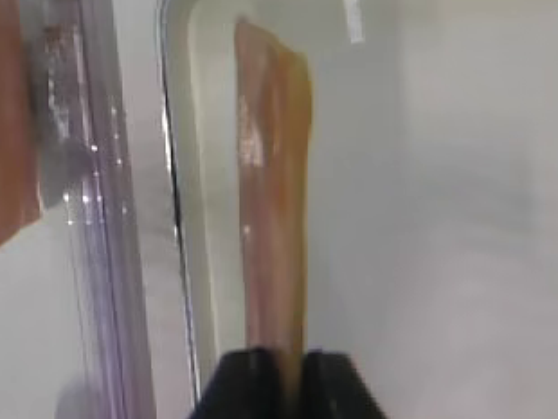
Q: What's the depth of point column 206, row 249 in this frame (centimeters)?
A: 30.6 centimeters
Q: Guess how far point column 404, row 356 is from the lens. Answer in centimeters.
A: 32.3 centimeters
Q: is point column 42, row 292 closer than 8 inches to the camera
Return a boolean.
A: false
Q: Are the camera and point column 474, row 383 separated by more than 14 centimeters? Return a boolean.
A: true
